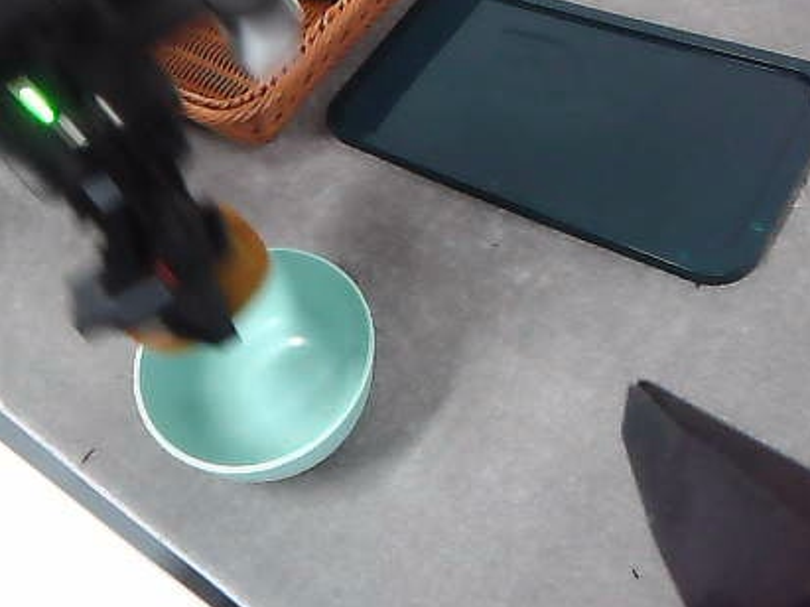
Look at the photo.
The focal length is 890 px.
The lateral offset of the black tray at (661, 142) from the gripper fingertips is 20.6cm to the right.
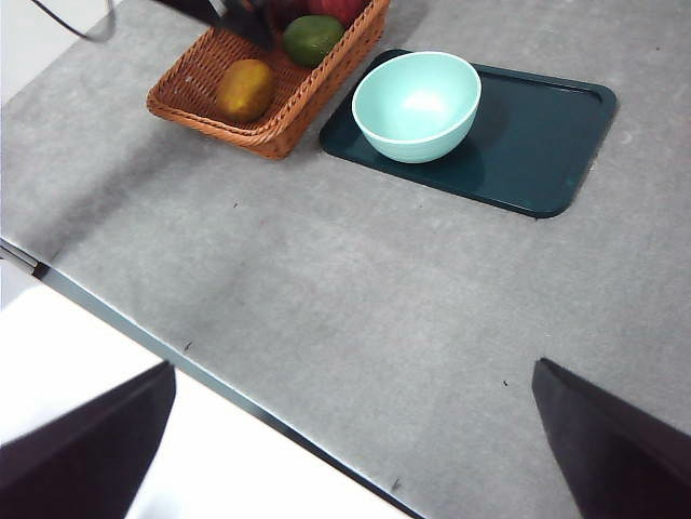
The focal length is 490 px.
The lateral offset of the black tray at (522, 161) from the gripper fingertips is 15.6cm to the right.
